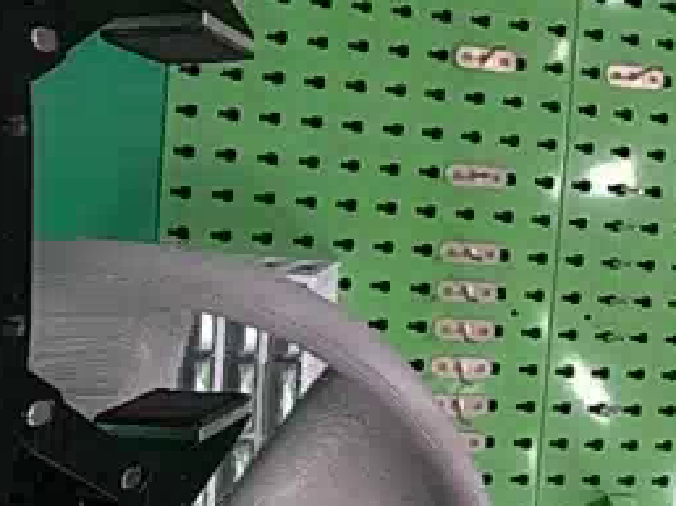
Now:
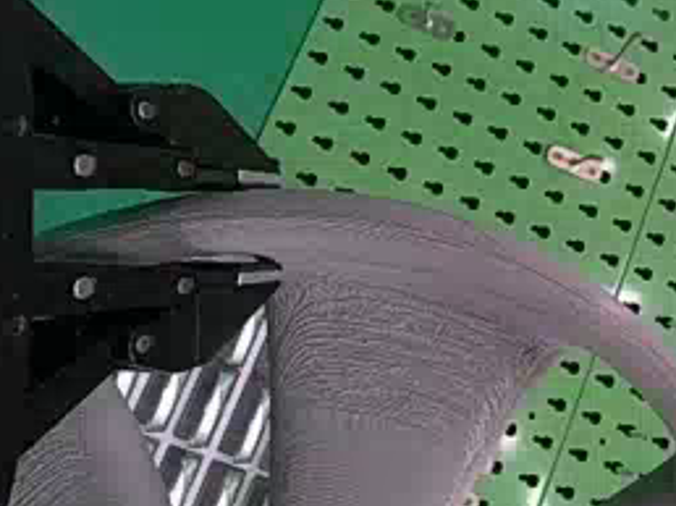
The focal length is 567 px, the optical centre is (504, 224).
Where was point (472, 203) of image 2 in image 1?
[396, 130]
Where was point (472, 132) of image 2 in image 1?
[374, 58]
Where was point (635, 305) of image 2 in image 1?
[584, 182]
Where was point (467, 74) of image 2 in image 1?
[350, 0]
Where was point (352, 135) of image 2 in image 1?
[254, 97]
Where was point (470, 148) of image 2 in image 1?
[376, 75]
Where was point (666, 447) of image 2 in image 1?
[650, 305]
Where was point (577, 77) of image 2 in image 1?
out of view
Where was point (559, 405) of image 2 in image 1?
[538, 296]
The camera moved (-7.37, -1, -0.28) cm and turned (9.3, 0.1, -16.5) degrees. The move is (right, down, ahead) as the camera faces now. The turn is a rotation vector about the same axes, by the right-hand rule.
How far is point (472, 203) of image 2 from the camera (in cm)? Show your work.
In image 1: (396, 130)
Lens distortion: small
Without the rotation = (396, 130) rotated by (-9.3, -0.1, 16.5) degrees = (414, 195)
Shift in x = 414 − 472 = -58 px
Pixels from centre = 414 − 504 = -90 px
Depth = (focal length × move right − pixels from centre × move ahead) ÷ shift = (567 × (-7.37) − (-90) × (-0.28)) ÷ (-58) = (-4178.79 − 25.2) ÷ (-58) = -4203.99 ÷ (-58) = 72.5 cm
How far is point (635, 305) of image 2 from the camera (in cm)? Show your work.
In image 1: (584, 182)
Lens distortion: small
Without the rotation = (584, 182) rotated by (-9.3, -0.1, 16.5) degrees = (579, 297)
Shift in x = 579 − 635 = -56 px
Pixels from centre = 579 − 504 = 75 px
Depth = (focal length × move right − pixels from centre × move ahead) ÷ shift = (567 × (-7.37) − 75 × (-0.28)) ÷ (-56) = (-4178.79 − (-21)) ÷ (-56) = -4157.79 ÷ (-56) = 74.2 cm
